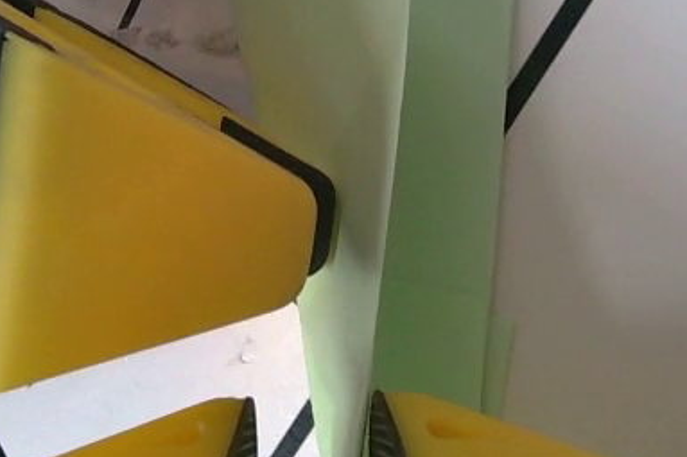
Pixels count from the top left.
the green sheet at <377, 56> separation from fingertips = 0.064 m
